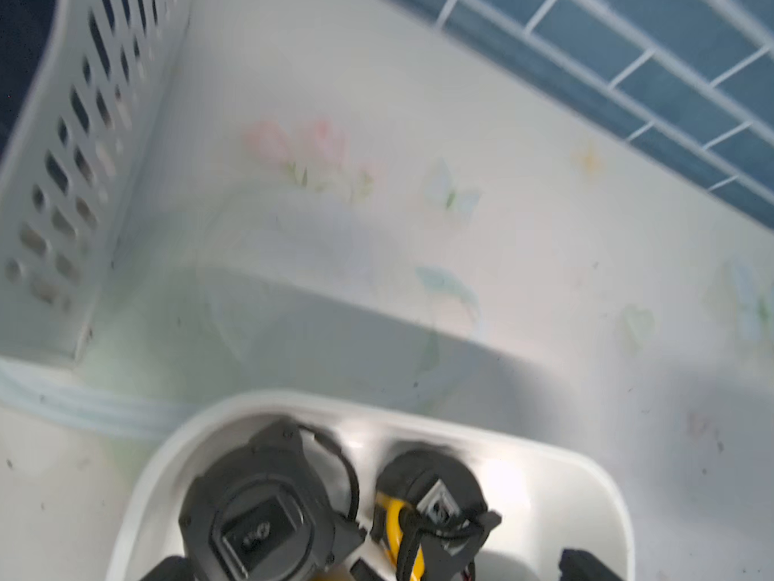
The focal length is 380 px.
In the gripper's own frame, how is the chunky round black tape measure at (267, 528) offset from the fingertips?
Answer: 47 mm to the left, then 56 mm down, then 53 mm forward
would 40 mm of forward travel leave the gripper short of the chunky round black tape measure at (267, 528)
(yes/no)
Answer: yes
